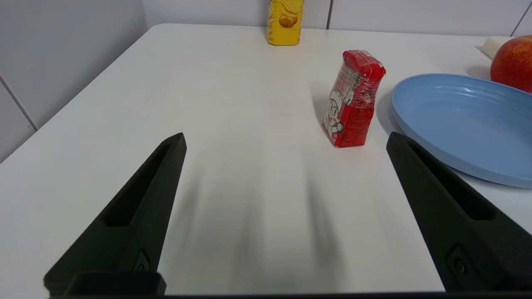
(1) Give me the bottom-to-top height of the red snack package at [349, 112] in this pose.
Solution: I'd say 90 mm.
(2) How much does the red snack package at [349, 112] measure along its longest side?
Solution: Looks like 94 mm.
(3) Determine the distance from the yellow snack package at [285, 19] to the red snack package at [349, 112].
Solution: That's roughly 302 mm.
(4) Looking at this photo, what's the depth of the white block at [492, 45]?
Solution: Roughly 503 mm from the viewpoint.
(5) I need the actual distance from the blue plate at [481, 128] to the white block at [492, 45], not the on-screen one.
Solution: I'd say 308 mm.
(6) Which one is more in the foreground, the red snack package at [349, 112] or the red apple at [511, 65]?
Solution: Pretty sure it's the red snack package.
